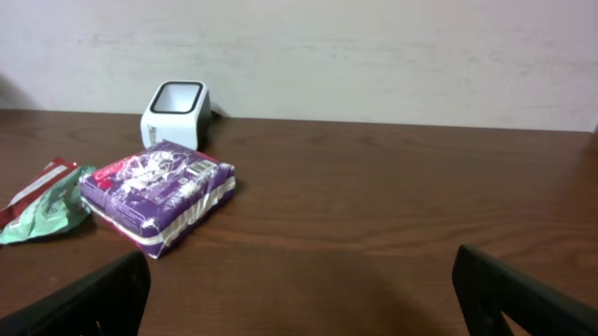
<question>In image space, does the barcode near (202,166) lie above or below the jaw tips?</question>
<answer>Above.</answer>
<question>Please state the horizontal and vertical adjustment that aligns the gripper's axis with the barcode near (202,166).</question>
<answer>Left by 10.8 cm, down by 7.2 cm.</answer>
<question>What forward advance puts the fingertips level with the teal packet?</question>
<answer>18.1 cm.</answer>
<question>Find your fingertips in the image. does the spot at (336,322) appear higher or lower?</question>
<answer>Lower.</answer>
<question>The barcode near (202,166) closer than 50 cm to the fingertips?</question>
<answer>Yes.</answer>
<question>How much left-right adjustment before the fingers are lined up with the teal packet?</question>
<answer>Left by 24.4 cm.</answer>
